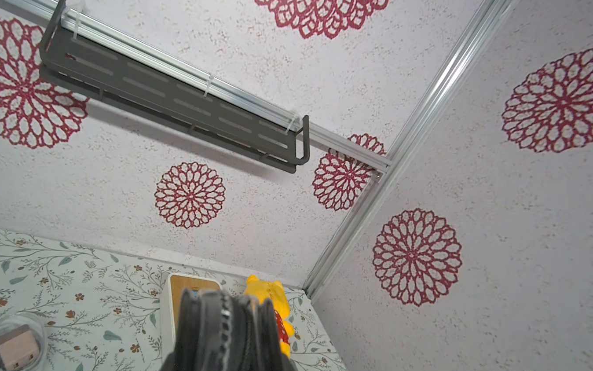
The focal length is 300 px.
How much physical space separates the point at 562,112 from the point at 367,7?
38.2cm

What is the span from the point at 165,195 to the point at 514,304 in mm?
701

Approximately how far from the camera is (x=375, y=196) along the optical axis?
85.5cm

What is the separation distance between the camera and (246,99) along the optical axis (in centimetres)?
59.2

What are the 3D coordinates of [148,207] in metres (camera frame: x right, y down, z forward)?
(-0.348, 0.049, 0.636)

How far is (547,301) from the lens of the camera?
571mm

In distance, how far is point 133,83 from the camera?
444 millimetres

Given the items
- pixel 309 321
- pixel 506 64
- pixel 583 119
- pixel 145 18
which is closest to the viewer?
pixel 145 18

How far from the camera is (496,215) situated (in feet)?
2.157

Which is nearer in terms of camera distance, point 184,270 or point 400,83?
point 184,270

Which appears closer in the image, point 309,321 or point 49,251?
point 49,251

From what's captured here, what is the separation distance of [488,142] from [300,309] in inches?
21.82

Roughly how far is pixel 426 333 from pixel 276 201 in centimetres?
42.6

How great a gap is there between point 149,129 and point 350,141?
1.524 feet

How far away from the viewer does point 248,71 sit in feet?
1.961

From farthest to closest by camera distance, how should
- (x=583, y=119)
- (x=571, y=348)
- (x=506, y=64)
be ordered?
(x=506, y=64), (x=583, y=119), (x=571, y=348)

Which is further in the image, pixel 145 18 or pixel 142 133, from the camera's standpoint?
pixel 142 133

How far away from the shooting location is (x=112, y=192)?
1.925 feet

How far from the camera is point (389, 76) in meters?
0.737

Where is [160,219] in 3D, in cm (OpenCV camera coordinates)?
(-33.0, 7.6, 65.9)

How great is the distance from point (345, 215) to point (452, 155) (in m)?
0.285

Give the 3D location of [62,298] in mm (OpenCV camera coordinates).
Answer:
(-412, 188, 441)

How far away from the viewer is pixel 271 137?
0.614 metres
